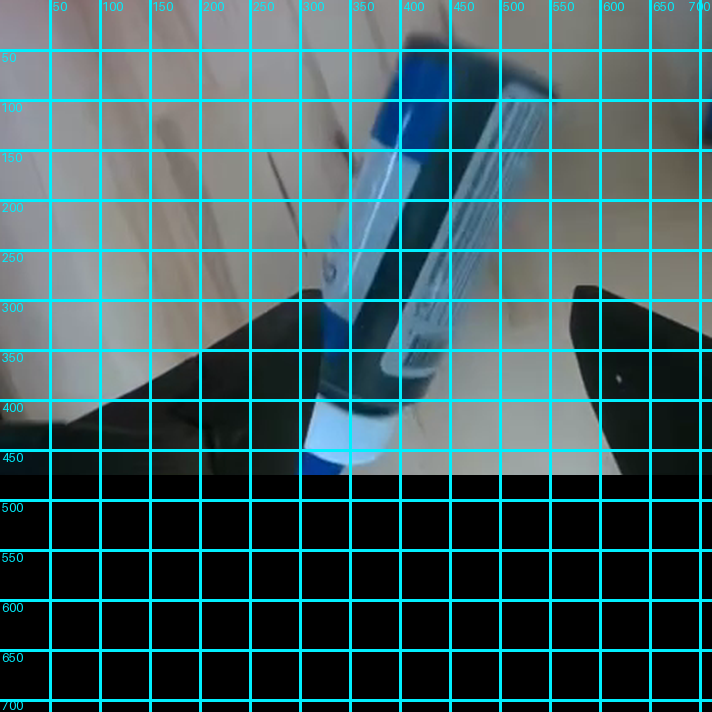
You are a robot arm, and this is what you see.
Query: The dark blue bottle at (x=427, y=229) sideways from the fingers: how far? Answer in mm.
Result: left: 6
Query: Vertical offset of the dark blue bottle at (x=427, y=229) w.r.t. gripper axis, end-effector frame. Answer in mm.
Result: up: 16
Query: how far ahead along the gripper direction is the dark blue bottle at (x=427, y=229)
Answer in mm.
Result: 5
